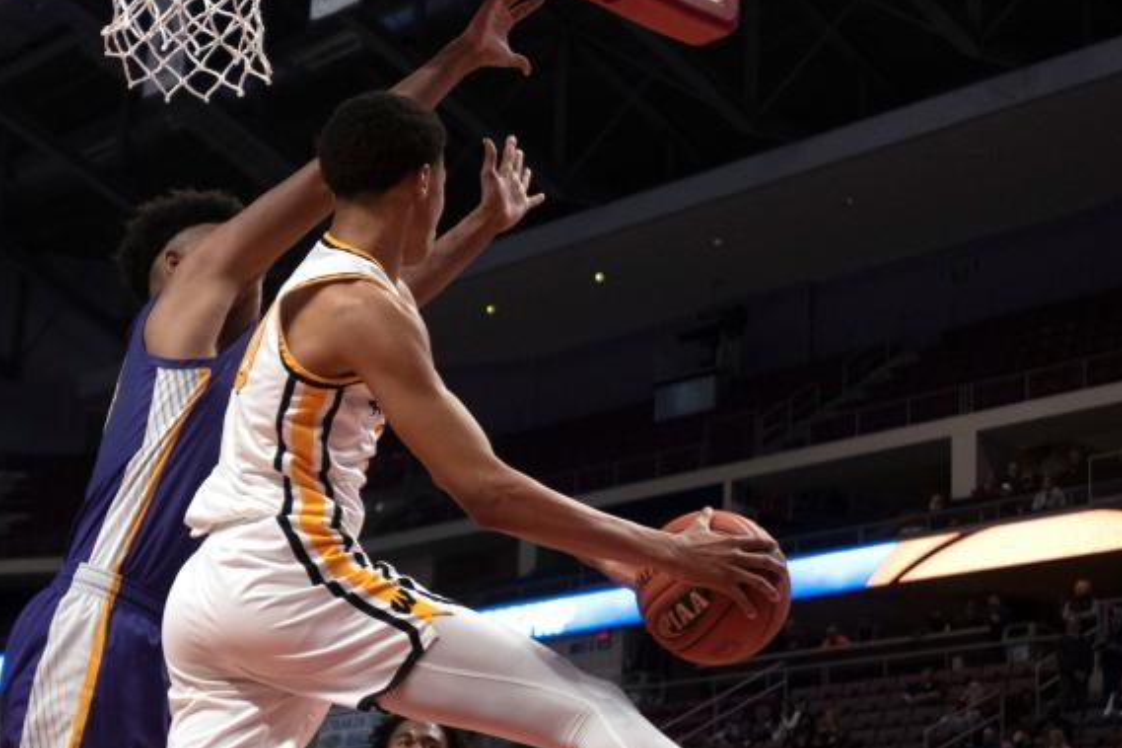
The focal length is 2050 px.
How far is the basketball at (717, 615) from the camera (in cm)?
406.2
